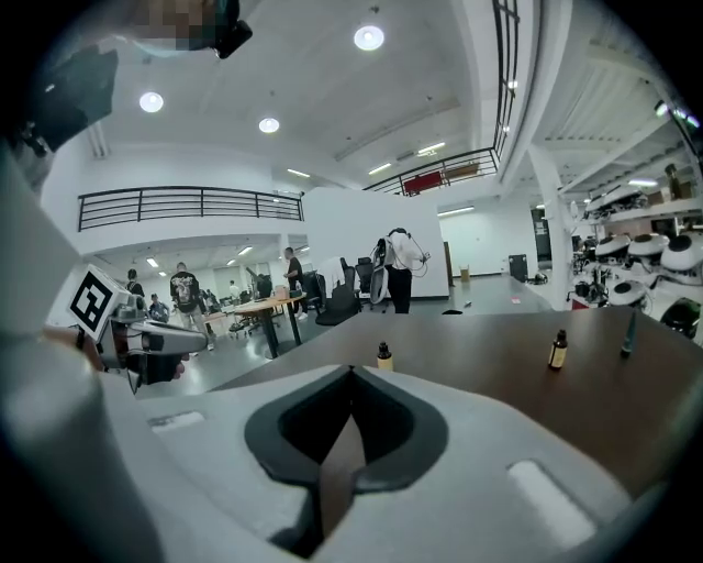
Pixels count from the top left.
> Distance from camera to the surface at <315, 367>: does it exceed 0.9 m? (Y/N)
N.
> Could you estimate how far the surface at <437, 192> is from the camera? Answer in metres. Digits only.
4.11
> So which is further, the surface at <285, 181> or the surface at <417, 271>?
surface at <285, 181>
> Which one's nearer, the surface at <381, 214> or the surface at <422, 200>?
surface at <422, 200>
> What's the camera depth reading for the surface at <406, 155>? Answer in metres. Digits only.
6.15
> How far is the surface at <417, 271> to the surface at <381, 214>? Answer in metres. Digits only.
1.52
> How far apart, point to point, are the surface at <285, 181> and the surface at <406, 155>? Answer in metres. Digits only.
5.51
